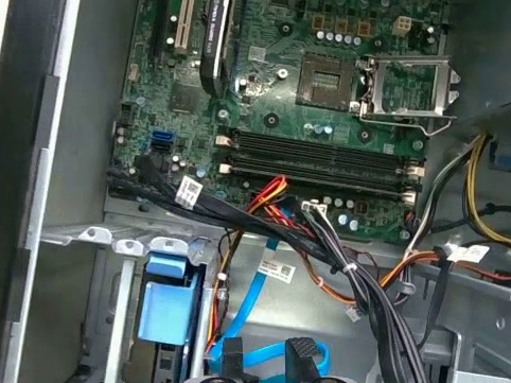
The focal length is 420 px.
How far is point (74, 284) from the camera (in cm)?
30.7
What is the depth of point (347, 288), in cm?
34.6
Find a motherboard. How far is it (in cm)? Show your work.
Location: (268, 36)
Endpoints: (132, 40), (445, 97)
Size in the image = √((445 - 132)² + (97 - 40)²) = 318 px
Real size ≈ 24.6 cm
Depth = focal length · real size / size in the image = 420 · 24.6 / 318 = 32.5 cm
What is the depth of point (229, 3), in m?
0.268
